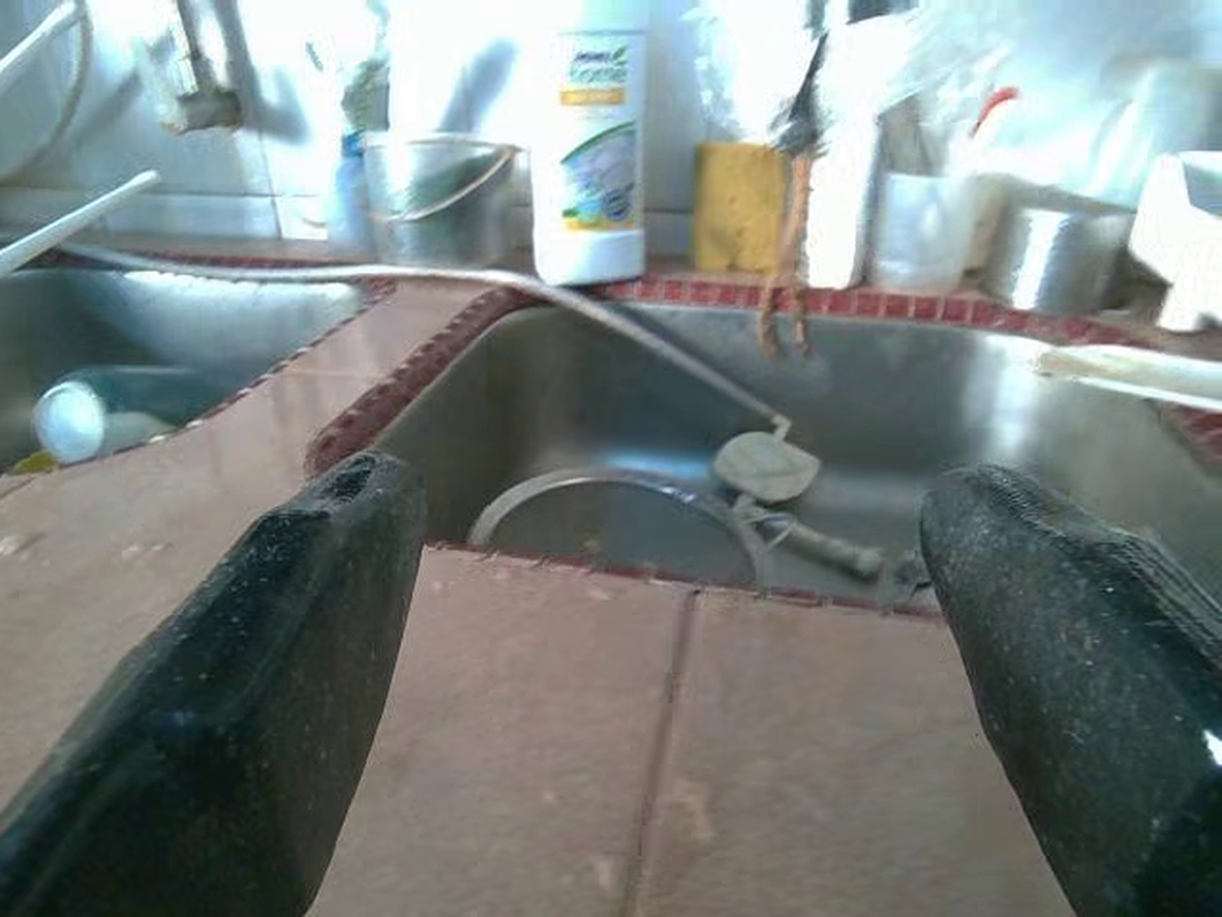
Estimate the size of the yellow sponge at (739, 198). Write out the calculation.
Real size ≈ 8.6 cm
Opposite edges: (737, 269), (741, 143)
Apparent size = sqrt((741 - 737)^2 + (269 - 143)^2) = 126 px
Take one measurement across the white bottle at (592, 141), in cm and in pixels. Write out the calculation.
Real size ≈ 7.0 cm
Opposite edges: (535, 141), (642, 142)
Apparent size = sqrt((642 - 535)^2 + (142 - 141)^2) = 107 px
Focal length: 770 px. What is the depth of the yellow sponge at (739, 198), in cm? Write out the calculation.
Distance from the camera = focal length * real size / apparent size = 770 * 8.6 / 126 = 52.6 cm
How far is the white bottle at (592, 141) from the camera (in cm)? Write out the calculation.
Distance from the camera = focal length * real size / apparent size = 770 * 7.0 / 107 = 50.4 cm
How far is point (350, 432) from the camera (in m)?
0.361
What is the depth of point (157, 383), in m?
0.538
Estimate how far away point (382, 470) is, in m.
0.095
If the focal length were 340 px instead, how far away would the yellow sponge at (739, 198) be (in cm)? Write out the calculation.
Distance from the camera = focal length * real size / apparent size = 340 * 8.6 / 126 = 23.2 cm
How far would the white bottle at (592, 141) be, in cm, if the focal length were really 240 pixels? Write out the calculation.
Distance from the camera = focal length * real size / apparent size = 240 * 7.0 / 107 = 15.7 cm
